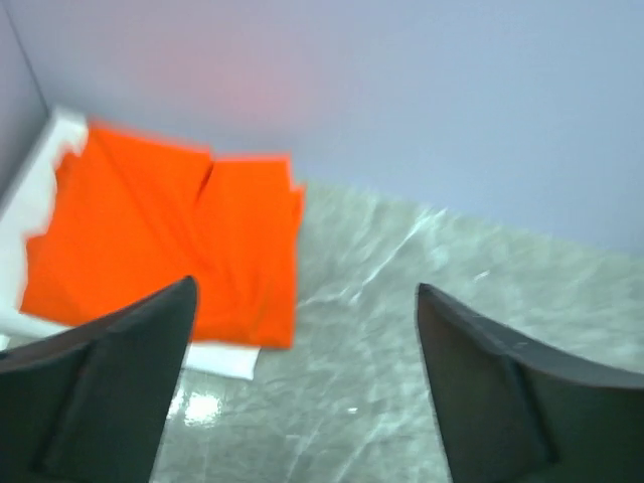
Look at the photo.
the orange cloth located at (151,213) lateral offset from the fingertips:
Left 15.9 centimeters
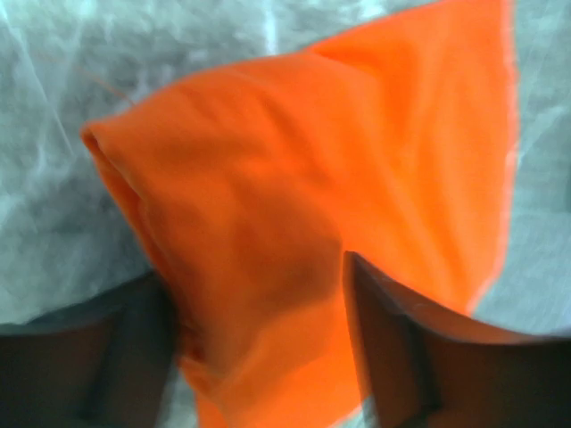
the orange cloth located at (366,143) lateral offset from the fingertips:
Right 4.5 centimeters
